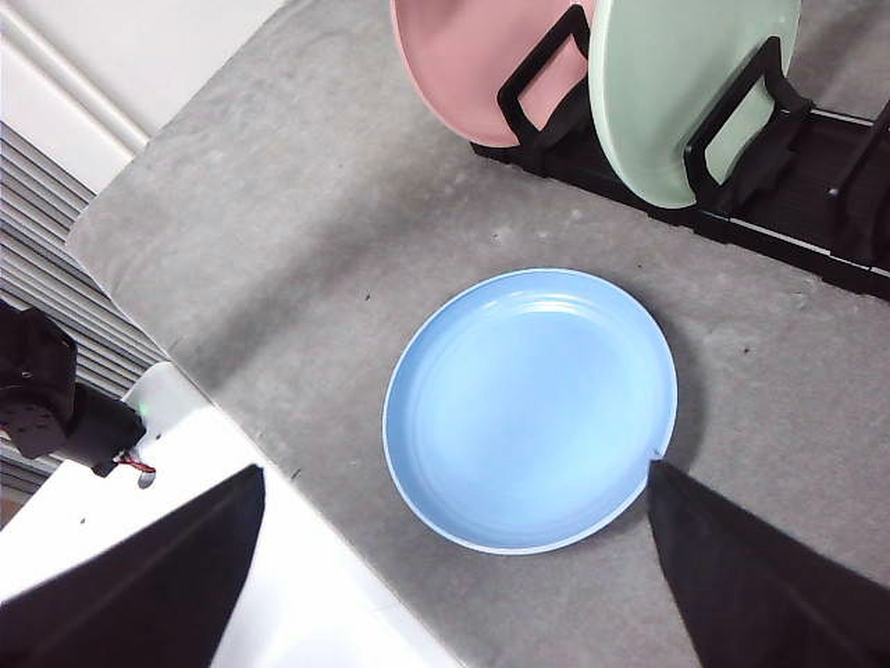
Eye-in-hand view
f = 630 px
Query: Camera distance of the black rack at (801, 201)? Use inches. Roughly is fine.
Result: Roughly 17 in.
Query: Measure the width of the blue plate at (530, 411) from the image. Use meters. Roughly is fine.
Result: Roughly 0.19 m.
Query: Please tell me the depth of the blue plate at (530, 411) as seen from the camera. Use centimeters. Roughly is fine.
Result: Roughly 42 cm.
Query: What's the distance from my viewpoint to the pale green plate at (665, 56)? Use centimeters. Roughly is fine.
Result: Roughly 39 cm.
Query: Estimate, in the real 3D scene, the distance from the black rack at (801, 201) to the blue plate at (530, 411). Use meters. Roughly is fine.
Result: Roughly 0.23 m.
